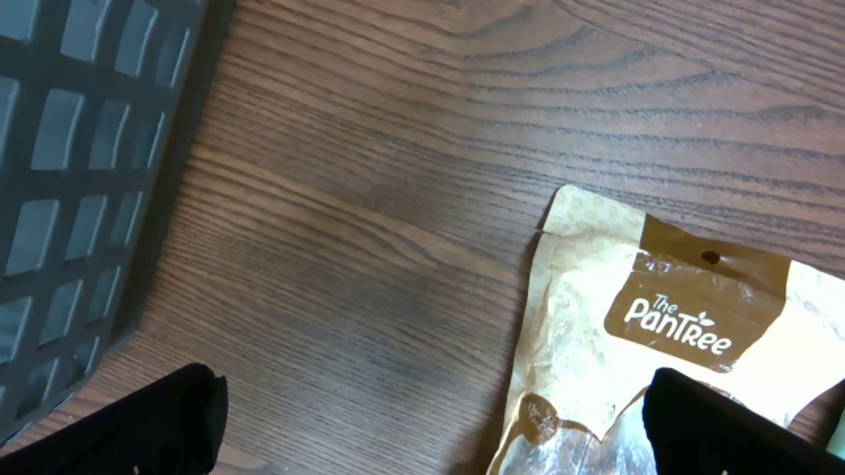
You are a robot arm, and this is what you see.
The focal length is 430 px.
Operator: For the packet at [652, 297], what's the left/right correction for the gripper? Tell me briefly.
Robot: Best guess: 110 millimeters right.
Operator: For the grey basket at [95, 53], what's the left/right correction for the gripper? Tell me briefly.
Robot: Best guess: 108 millimeters left.
Operator: If we only count the gripper's forward direction, how far is the grey basket from the fingertips? Tell me briefly.
Robot: 82 millimeters.
Operator: What is the projected distance from the fingertips to the packet along the approach direction? Tell me briefly.
Robot: 101 millimeters or so.
Operator: In the wrist camera's image, what's the vertical gap between the grey basket and the gripper's pointing direction? Tell me briefly.
Robot: Estimate: 66 millimeters up.
